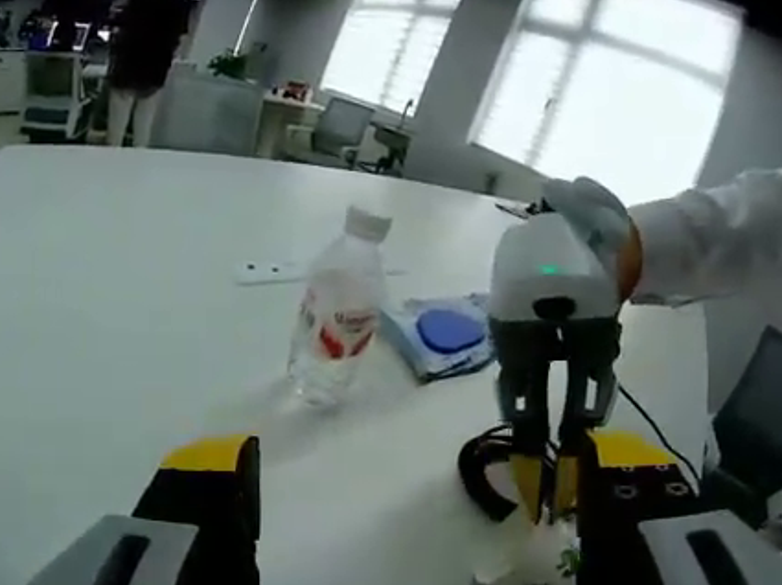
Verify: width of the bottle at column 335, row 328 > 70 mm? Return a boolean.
false
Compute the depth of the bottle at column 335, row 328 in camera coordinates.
274 mm
